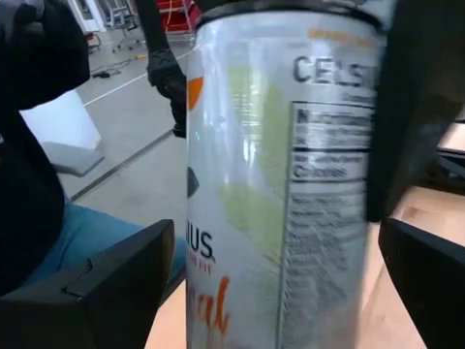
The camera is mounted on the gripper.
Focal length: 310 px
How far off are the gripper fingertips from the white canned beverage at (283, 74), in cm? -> 5.7 centimetres.
